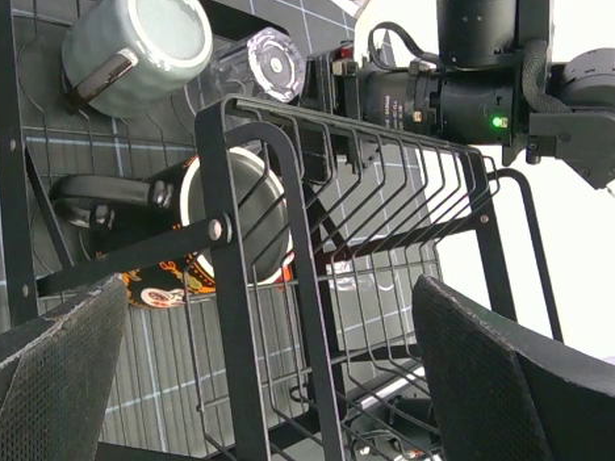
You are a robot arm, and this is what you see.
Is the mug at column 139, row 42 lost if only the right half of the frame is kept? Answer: yes
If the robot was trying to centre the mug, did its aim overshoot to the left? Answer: no
